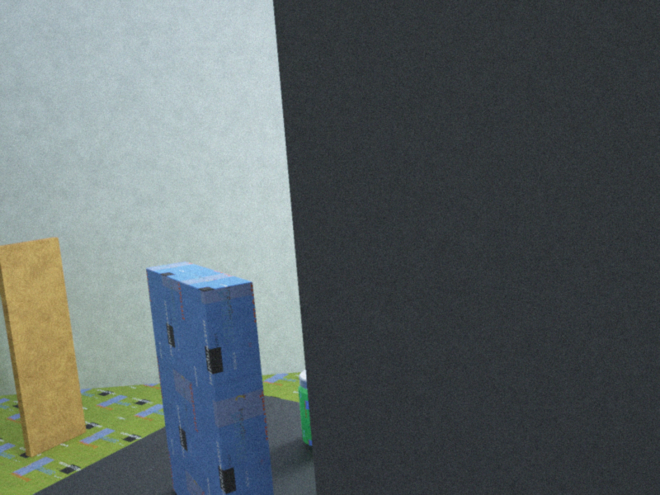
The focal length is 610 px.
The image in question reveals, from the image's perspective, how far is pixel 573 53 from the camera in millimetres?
292

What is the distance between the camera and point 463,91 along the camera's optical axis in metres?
0.335

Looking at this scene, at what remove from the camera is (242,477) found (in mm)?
641

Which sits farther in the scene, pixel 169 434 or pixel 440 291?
pixel 169 434

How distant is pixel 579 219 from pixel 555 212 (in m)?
0.012

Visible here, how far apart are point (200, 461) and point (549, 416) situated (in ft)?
1.549

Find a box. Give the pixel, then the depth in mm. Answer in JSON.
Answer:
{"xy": [210, 380], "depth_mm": 623}

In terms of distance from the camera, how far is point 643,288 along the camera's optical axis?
0.944 feet

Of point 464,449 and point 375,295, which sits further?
point 375,295

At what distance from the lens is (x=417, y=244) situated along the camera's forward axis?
1.223 feet

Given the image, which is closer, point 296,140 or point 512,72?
point 512,72

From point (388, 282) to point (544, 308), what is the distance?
103 mm

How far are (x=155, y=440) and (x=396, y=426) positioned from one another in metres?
0.677

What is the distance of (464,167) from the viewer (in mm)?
342

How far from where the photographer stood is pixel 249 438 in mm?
642

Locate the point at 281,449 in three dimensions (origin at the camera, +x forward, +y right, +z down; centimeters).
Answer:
(90.9, -7.1, 29.8)

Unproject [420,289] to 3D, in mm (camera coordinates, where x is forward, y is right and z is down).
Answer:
(376, 55, 26)

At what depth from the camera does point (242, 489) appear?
643 mm
